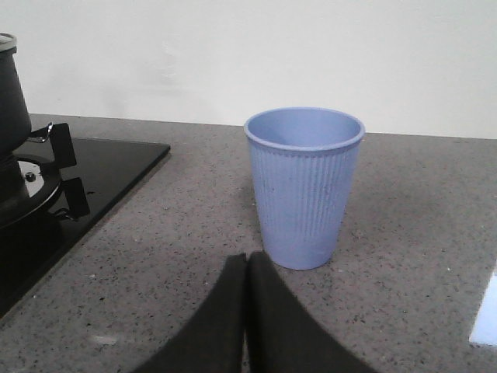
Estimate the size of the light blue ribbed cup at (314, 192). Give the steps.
True size ≈ 12.1 cm
Endpoints: (301, 107), (325, 261)
Size in the image = sqrt((325 - 301)^2 + (261 - 107)^2) = 156 px
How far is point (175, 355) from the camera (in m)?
0.061
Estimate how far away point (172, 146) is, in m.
0.506
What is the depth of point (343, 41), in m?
0.482
